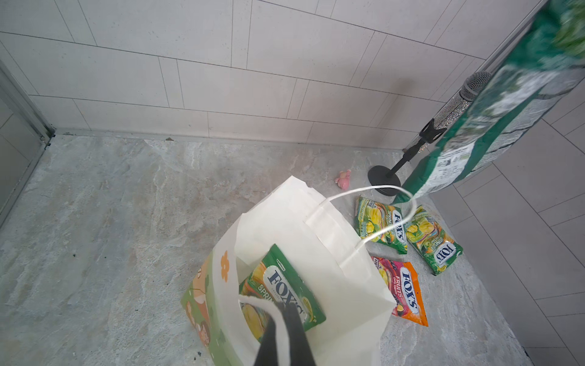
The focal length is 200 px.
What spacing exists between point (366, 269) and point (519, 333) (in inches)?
27.63

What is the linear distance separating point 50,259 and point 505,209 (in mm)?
1098

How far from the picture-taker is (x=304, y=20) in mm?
455

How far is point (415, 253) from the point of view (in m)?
0.582

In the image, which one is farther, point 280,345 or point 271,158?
point 271,158

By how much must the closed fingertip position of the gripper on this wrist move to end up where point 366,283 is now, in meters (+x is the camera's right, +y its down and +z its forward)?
(0.098, 0.046, 0.142)

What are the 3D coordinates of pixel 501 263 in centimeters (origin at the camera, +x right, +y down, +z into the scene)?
(64.5, 18.9, 59.9)

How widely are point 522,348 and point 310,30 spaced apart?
0.900 m

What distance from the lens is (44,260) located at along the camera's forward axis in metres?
0.368

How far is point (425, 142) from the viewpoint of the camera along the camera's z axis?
56.9 cm

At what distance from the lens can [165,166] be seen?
530mm

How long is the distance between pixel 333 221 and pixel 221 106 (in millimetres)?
484

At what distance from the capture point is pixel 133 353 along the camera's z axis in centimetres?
33.3

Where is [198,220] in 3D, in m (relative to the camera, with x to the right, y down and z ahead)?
(-0.199, 0.056, 0.478)

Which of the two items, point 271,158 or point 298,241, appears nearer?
point 298,241

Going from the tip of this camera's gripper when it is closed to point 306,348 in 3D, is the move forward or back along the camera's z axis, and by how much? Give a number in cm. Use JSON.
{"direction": "back", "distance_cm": 2.8}

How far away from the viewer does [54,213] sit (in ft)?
1.351

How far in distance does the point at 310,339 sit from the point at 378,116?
69.1 centimetres

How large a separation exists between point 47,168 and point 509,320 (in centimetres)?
124.8

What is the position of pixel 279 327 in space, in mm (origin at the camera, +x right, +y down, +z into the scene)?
(-1, 46, 75)

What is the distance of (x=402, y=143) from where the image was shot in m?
0.853

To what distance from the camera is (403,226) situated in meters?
0.594

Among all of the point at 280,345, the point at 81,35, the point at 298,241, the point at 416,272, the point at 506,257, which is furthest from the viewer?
the point at 506,257

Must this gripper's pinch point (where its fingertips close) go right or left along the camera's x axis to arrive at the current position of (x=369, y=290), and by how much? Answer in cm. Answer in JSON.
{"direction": "right", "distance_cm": 10.0}

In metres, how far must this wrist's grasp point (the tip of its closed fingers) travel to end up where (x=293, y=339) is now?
0.025

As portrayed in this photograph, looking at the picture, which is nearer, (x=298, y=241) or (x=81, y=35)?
(x=298, y=241)

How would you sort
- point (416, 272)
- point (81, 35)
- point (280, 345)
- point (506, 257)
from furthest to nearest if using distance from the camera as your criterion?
point (506, 257)
point (416, 272)
point (81, 35)
point (280, 345)
